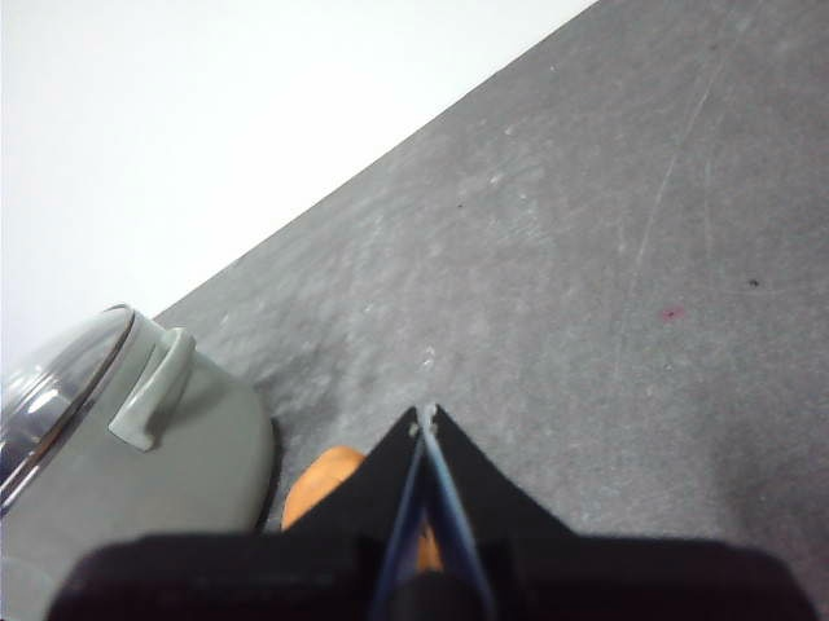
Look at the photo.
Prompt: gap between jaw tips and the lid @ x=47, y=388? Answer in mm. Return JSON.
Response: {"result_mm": 432}

